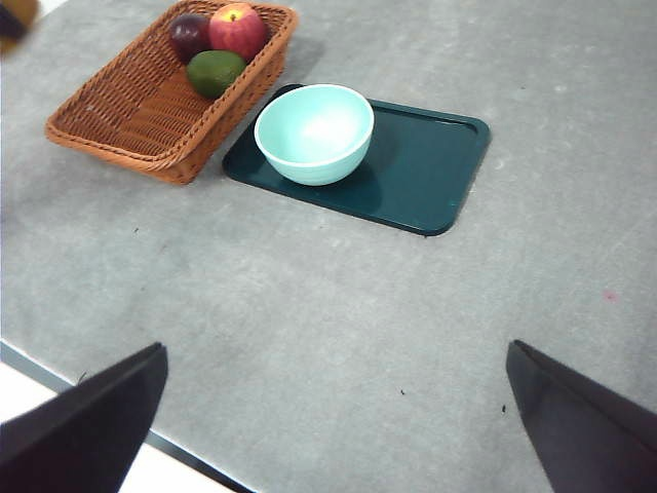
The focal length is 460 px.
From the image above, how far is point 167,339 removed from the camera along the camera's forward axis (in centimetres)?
41.1

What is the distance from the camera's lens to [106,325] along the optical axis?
0.428 m

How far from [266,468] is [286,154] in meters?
0.303

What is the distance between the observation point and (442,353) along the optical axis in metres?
0.372

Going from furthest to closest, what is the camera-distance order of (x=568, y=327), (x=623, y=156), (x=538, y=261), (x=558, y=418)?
(x=623, y=156) → (x=538, y=261) → (x=568, y=327) → (x=558, y=418)

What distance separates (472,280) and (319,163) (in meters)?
0.173

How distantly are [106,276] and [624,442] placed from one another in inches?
18.56

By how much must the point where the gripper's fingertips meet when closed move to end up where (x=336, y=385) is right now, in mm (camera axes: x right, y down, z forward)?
(-2, 82, 245)

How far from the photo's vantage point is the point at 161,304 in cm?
43.3

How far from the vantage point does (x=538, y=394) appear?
10.5 cm

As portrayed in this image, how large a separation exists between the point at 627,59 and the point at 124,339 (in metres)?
0.623

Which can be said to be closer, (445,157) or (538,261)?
(538,261)

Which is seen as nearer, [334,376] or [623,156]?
[334,376]

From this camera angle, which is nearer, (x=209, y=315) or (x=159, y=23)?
(x=209, y=315)

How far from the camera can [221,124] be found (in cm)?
52.2

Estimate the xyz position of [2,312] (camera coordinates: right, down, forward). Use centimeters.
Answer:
(-32.6, 6.6, 45.2)

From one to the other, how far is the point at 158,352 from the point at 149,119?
535 millimetres

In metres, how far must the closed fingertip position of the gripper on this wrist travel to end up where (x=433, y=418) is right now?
0.253

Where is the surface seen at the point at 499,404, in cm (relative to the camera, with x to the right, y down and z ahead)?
(12.0, 11.8, 34.5)

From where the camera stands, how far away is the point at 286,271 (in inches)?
17.17

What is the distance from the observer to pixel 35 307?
45.1 cm

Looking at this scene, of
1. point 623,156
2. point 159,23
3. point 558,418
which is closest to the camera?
point 558,418

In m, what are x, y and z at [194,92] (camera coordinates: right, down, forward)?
(-0.184, -0.197, 0.600)

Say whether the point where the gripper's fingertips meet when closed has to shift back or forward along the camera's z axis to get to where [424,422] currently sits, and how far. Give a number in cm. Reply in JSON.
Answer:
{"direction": "forward", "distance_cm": 22.1}

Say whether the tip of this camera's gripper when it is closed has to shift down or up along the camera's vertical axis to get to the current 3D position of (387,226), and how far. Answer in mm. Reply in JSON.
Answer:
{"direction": "up", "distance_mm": 48}

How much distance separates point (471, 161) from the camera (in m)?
0.476

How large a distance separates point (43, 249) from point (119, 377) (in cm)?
47.2
